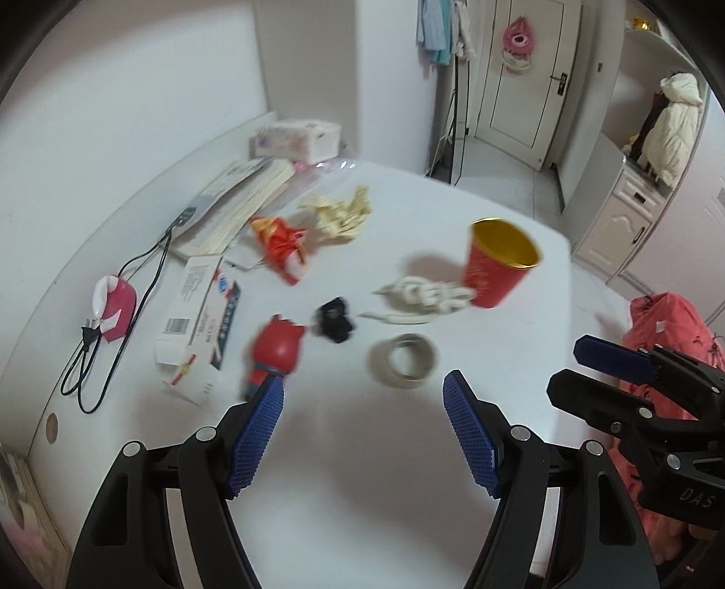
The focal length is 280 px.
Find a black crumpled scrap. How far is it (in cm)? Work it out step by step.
Location: (335, 320)
Opposite edges: (320, 326), (347, 317)
Apparent span = sqrt((347 - 320)^2 + (326 - 317)^2) = 28 px
True span: about 2.7 cm
Distance from the camera = focal length * true span / apparent span = 280 * 2.7 / 28 = 27.0 cm
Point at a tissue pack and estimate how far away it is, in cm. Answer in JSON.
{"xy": [297, 136], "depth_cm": 36.8}
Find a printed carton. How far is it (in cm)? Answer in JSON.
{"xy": [200, 317], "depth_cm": 21.7}
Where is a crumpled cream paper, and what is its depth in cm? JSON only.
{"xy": [342, 211], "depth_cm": 31.5}
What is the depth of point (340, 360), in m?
0.26
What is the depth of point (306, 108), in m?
0.41
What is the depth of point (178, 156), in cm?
32.4
